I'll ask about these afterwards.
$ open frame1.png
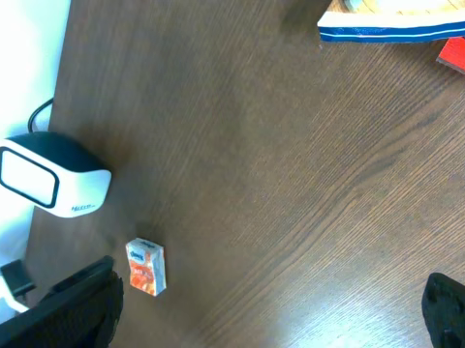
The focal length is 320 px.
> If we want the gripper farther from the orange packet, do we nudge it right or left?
right
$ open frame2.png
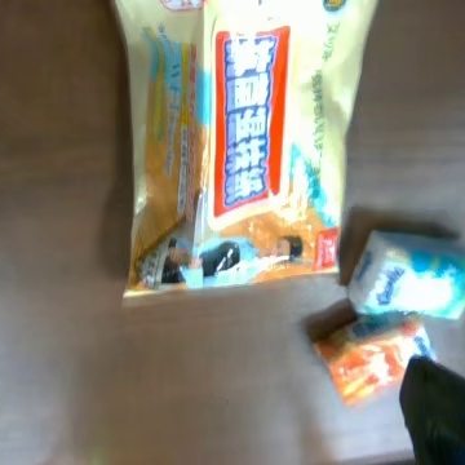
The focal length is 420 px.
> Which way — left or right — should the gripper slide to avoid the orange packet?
left
